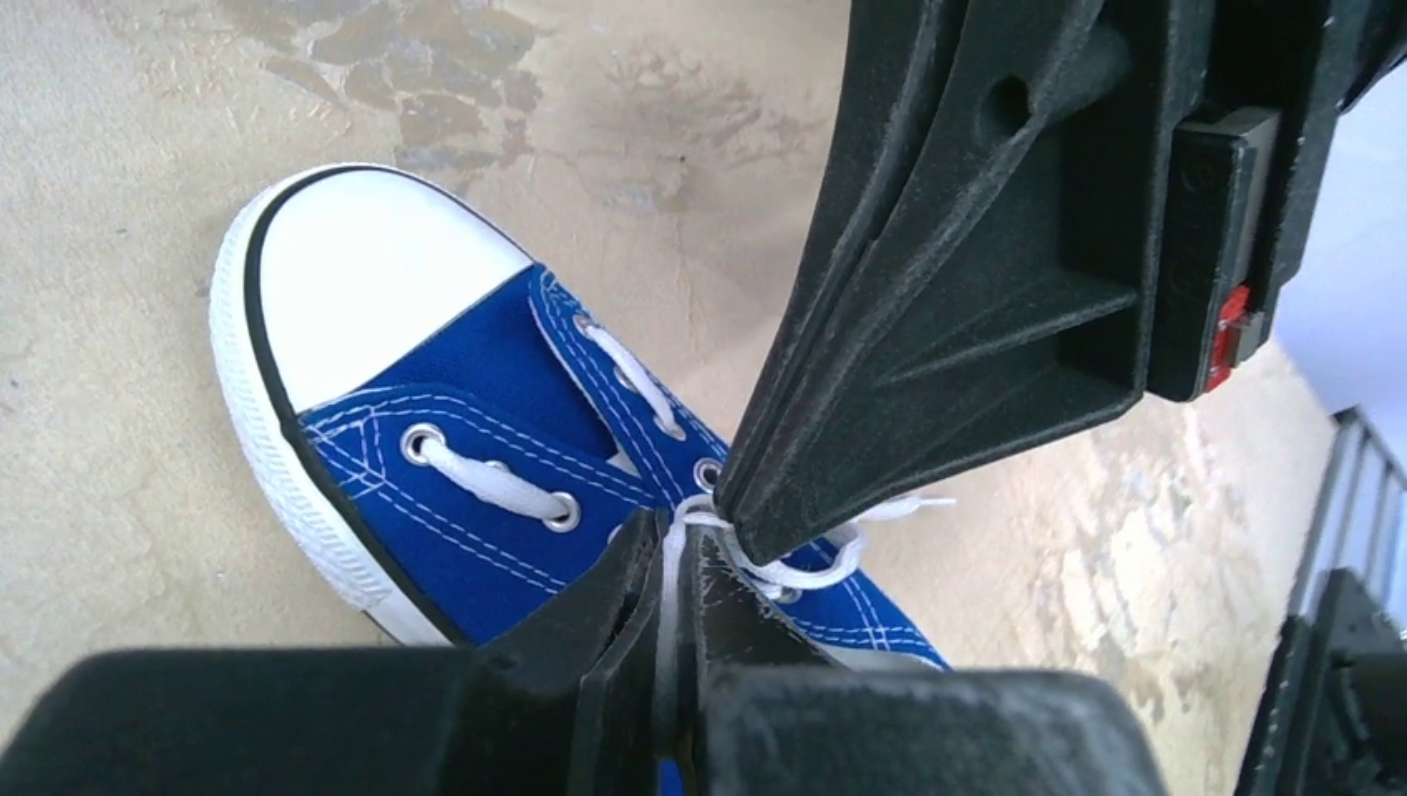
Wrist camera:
> Suppose the right side of the image were blacked out. Would the white toe cap at (384,257) be hidden?
no
> Which side, left or right, should the arm veer to deliberately nudge the shoe?
left
> If y increases upward from the bottom of the image, is the y of the white toe cap at (384,257) minus the y of the shoe negative or positive?
positive
